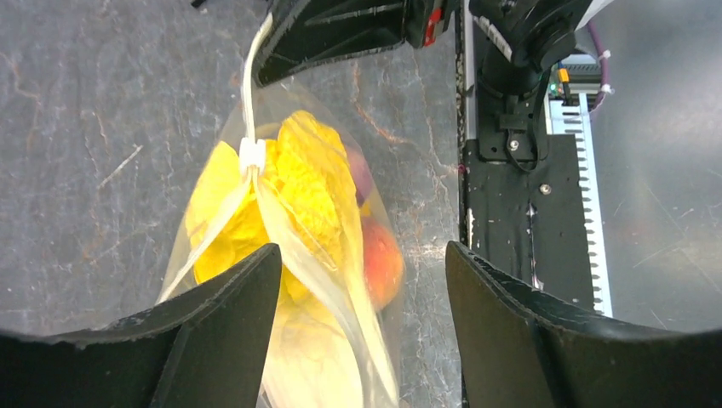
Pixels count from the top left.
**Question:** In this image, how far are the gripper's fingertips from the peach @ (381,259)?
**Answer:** Straight-line range from the fingertips to the peach @ (381,259): 20.8 cm.

